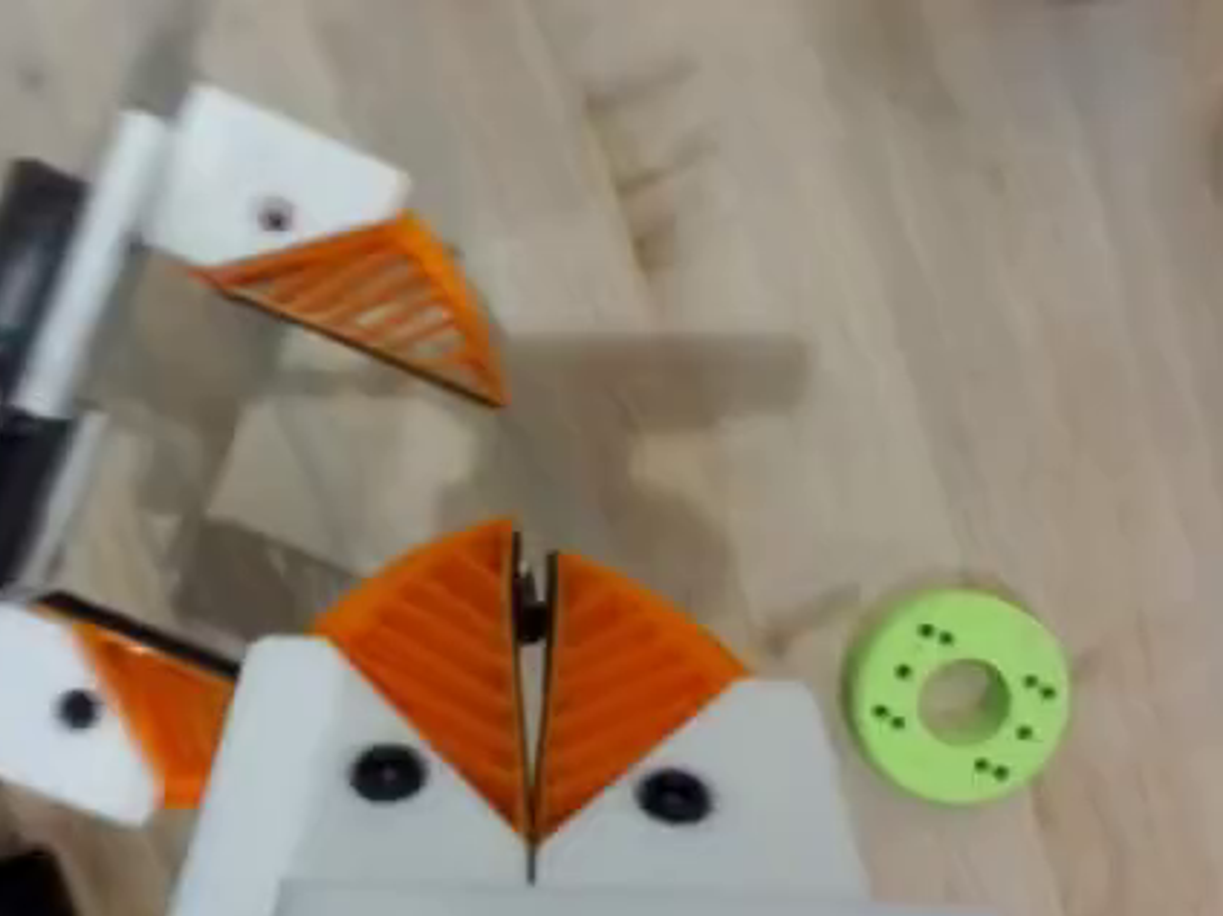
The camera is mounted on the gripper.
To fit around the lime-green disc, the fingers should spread 91 millimetres.
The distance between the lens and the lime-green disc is 426 millimetres.
